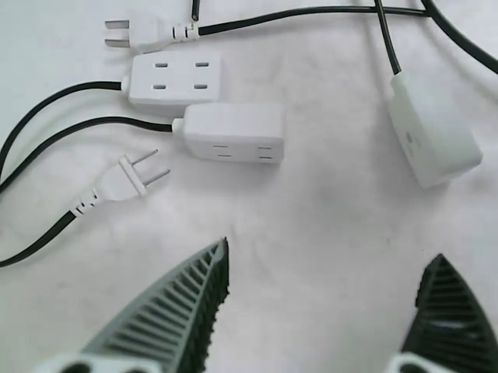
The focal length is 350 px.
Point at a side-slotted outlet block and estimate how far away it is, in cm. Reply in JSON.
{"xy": [233, 133], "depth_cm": 15.4}
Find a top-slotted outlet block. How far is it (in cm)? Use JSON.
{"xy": [175, 78], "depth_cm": 17.0}
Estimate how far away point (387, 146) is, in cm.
17.3
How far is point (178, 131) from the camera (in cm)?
16.6
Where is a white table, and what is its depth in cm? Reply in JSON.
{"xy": [327, 199], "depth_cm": 17.3}
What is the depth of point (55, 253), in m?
0.183
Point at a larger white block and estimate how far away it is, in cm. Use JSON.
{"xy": [432, 128], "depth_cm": 15.0}
